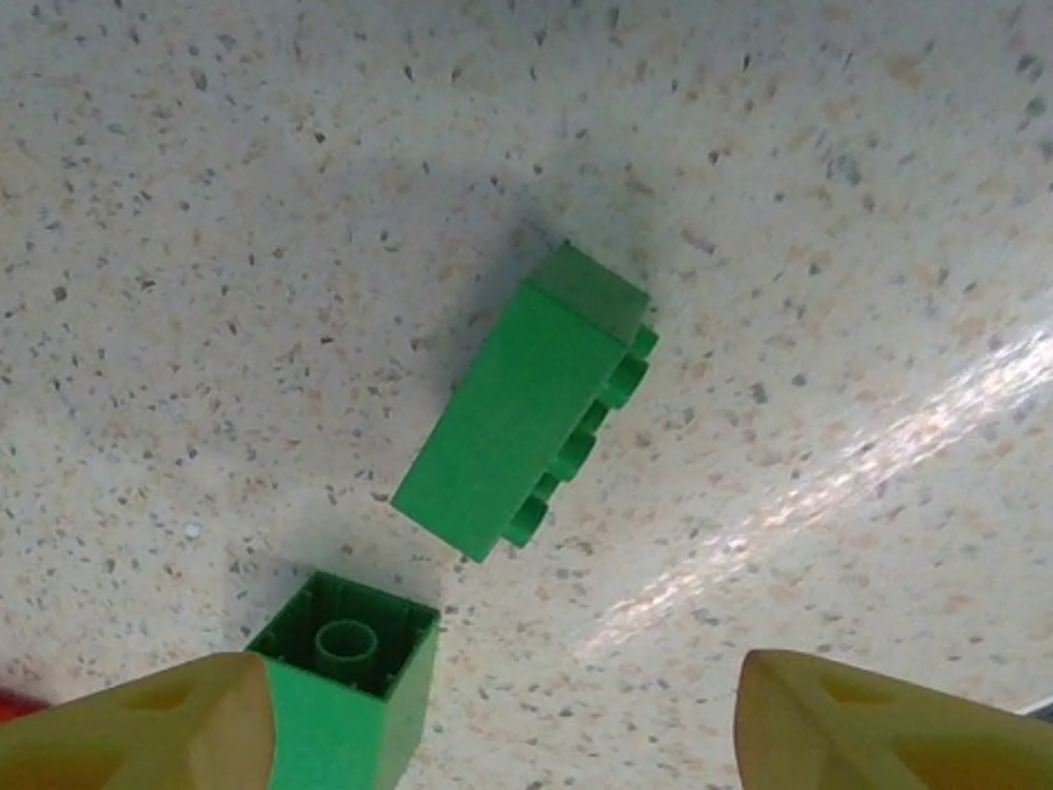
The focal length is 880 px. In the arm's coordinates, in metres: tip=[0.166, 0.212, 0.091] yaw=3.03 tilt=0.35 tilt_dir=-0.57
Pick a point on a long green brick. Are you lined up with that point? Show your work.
Long green brick: at (528, 408)
Where the gripper would land: (633, 433)
Offset right in the image ≈ -0.012 m
Offset up in the image ≈ 0.015 m
Image right, in the arm's axes = (cos(yaw), sin(yaw)) = (cos(3.03), sin(3.03)) = (-0.994, 0.111)
Image up, in the arm's axes = (-sin(yaw), cos(yaw)) = (-0.111, -0.994)
Move = offset right * image right + offset up * image up = -0.012 * (-0.994, 0.111) + 0.015 * (-0.111, -0.994) = (0.010, -0.016) m
Goal = tip + move = (0.166, 0.212) + (0.010, -0.016) = (0.176, 0.196) m
Length of the move = sqrt(0.010^2 + (-0.016)^2) = 0.019 m
Lined up (within 0.02 m)? 0.019 < 0.02, so yes
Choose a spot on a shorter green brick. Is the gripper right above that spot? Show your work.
Shorter green brick: at (350, 697)
Where the gripper would land: (633, 433)
Offset right in the image ≈ -0.048 m
Offset up in the image ≈ -0.048 m
Image right, in the arm's axes = (cos(yaw), sin(yaw)) = (cos(3.03), sin(3.03)) = (-0.994, 0.111)
Image up, in the arm's axes = (-sin(yaw), cos(yaw)) = (-0.111, -0.994)
Move = offset right * image right + offset up * image up = -0.048 * (-0.994, 0.111) + (-0.048) * (-0.111, -0.994) = (0.053, 0.042) m
Goal = tip + move = (0.166, 0.212) + (0.053, 0.042) = (0.219, 0.254) m
Length of the move = sqrt(0.053^2 + 0.042^2) = 0.068 m
Lined up (within 0.02 m)? 0.068 >= 0.02, so no
